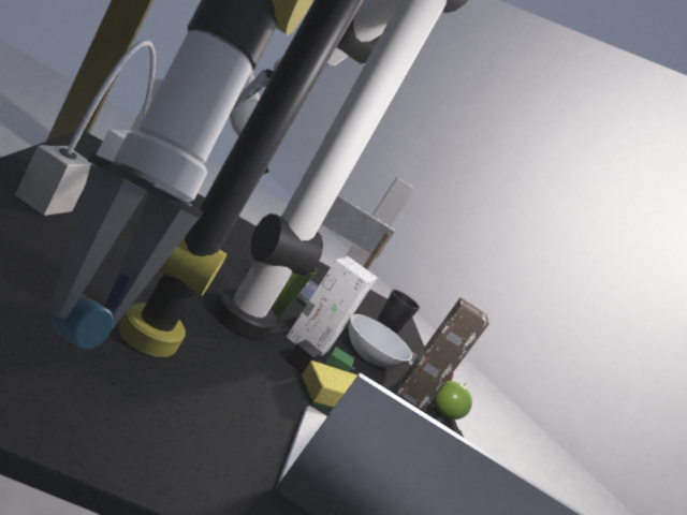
By what amount is the spot at pixel [115, 146] deeper than the spot at pixel [336, 180]? Roughly is fine. Use a full sentence.
Along the optical axis, the spot at pixel [115, 146] lies beyond the spot at pixel [336, 180] by 17 cm.
What's the 3D distance the cylinder located at [85, 324] to the bowl located at [379, 340]? Roughly is fine. Use a full sentence.
The segment joining the cylinder located at [85, 324] and the bowl located at [379, 340] has a length of 101 cm.
What distance separates the spot at pixel [336, 180] from the cup located at [397, 311]? Roughly is fine. Use a full sentence.
The spot at pixel [336, 180] and the cup located at [397, 311] sit about 50 cm from each other.
What's the distance from my viewpoint to the cylinder located at [85, 324]? Roughly is fine. Use a full sentence.
The distance from the camera to the cylinder located at [85, 324] comes out to 38 cm.
Who's farther from the camera here, the box located at [332, 304] or the spot at pixel [398, 312]? Use a full sentence.
Of the box located at [332, 304] and the spot at pixel [398, 312], the one with the larger depth is the spot at pixel [398, 312].
